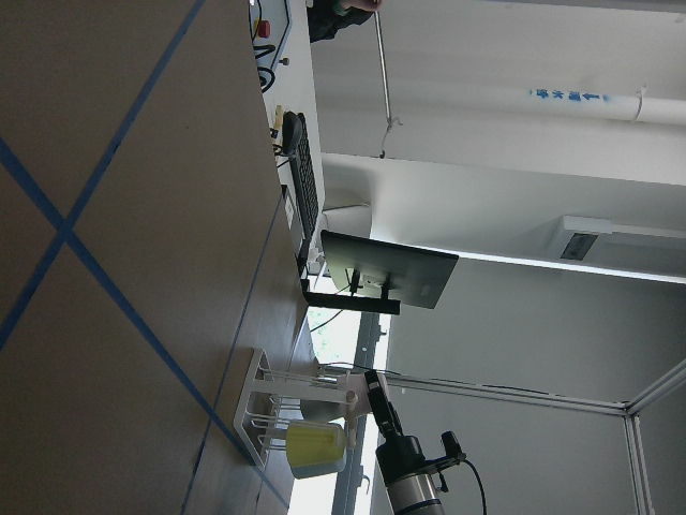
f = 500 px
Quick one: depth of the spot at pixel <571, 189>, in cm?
245.3 centimetres
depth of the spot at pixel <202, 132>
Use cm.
52.9 centimetres
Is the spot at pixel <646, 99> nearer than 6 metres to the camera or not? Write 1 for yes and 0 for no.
1
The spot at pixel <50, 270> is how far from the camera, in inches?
12.8 inches
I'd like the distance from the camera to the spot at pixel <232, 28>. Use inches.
22.8 inches
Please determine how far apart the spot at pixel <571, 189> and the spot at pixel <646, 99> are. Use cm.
54.4 centimetres
